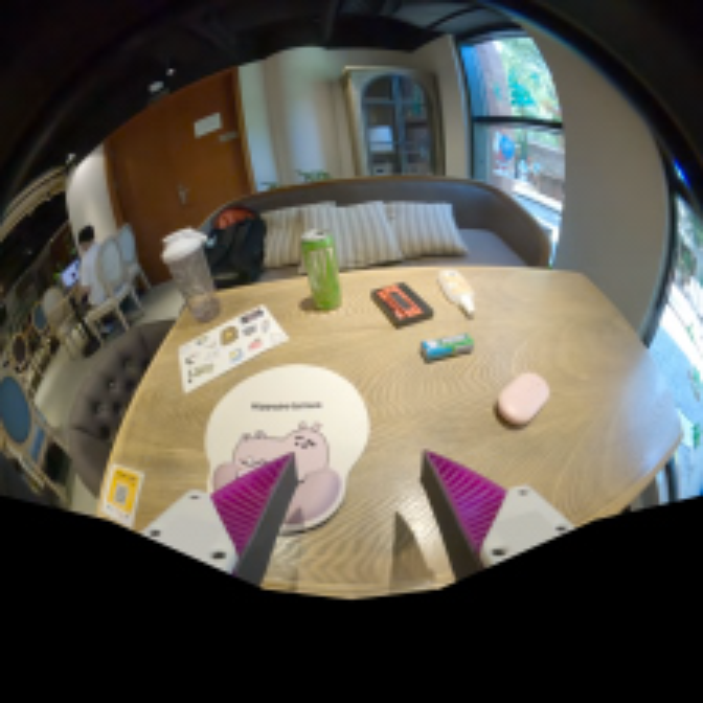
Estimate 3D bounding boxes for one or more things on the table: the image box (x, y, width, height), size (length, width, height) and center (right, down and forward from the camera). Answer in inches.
- pink oval case: [496, 373, 53, 51]; [4.0, 2.2, 0.8]; [9.5, 2.6, 12.7] in
- green blue small packet: [421, 333, 53, 28]; [3.5, 1.0, 0.9]; [5.9, -0.1, 16.0] in

